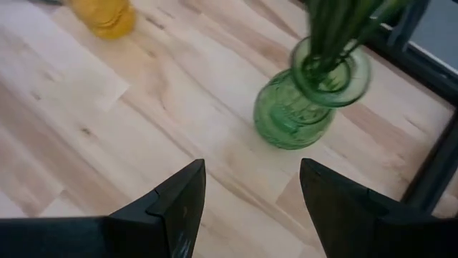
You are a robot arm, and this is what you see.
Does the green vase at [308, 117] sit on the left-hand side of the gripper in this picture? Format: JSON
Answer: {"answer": false}
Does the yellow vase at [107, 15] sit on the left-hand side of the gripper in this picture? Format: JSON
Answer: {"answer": true}
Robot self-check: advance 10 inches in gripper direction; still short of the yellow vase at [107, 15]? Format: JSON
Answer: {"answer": false}
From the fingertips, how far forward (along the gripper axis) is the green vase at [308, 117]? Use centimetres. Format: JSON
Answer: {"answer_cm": 6.9}
